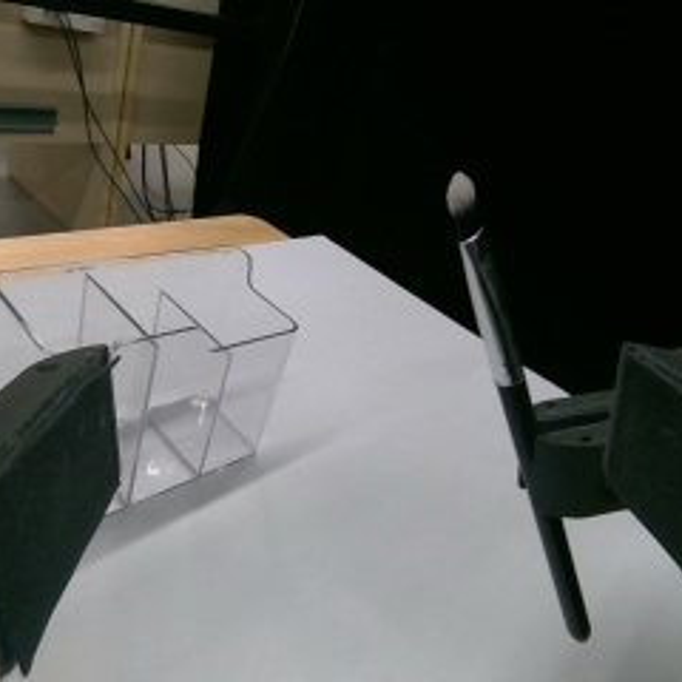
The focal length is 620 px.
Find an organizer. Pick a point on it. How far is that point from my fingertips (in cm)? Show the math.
Where the fingertips would meet: pixel (355, 376), depth ≈ 11.2 cm
Organizer: pixel (194, 333), depth ≈ 24.8 cm
Ahead = object depth − fingertip depth = 24.8 − 11.2 = 13.6 cm
Right of the fingertips ≈ -5.2 cm
Down from the fingertips ≈ -0.9 cm
Distance = √(ahead² + right² + down²) = √(13.6² + (-5.2)² + (-0.9)²) = 14.6 cm
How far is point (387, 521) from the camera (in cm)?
32.8
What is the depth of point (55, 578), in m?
0.077
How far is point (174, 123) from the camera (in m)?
1.631
